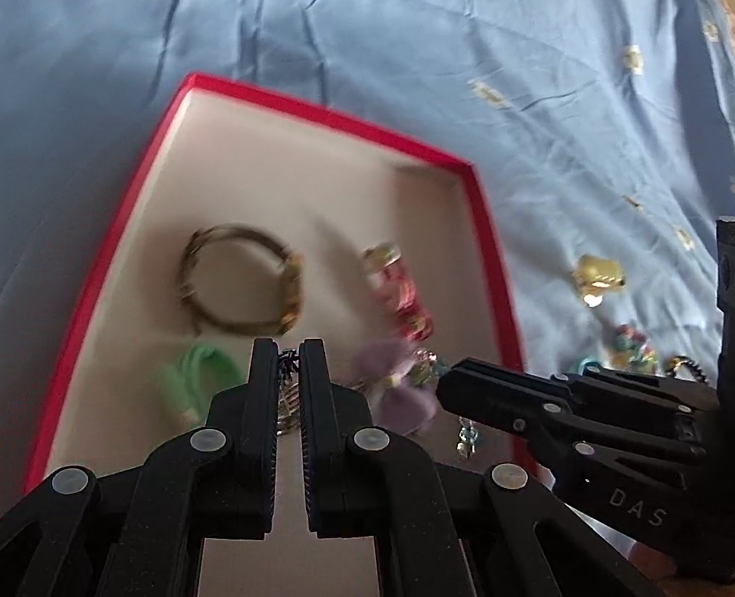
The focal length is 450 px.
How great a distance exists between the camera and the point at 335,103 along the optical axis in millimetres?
329

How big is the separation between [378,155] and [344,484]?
0.264m

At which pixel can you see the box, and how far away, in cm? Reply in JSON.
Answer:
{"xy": [328, 118], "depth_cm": 27.9}

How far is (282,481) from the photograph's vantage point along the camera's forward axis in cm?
17.4

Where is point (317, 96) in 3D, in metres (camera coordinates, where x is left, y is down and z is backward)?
(0.036, -0.159, -0.328)

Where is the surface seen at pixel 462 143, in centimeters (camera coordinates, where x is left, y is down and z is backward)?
(-8.3, -12.5, -35.2)

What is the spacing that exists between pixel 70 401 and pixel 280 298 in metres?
0.110

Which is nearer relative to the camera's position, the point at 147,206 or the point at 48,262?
the point at 48,262

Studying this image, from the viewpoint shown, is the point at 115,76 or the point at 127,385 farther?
the point at 115,76

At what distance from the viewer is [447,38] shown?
0.437 meters

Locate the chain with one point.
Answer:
(288, 401)

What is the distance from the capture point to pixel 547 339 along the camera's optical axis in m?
0.287

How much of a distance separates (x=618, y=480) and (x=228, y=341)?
0.164 m

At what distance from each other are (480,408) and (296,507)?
0.084 meters

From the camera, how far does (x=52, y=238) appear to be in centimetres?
17.5

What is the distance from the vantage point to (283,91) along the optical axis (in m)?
0.325

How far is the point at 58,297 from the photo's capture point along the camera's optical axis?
16.3cm

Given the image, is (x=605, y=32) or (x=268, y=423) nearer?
(x=268, y=423)

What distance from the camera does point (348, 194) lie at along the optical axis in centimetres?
27.9
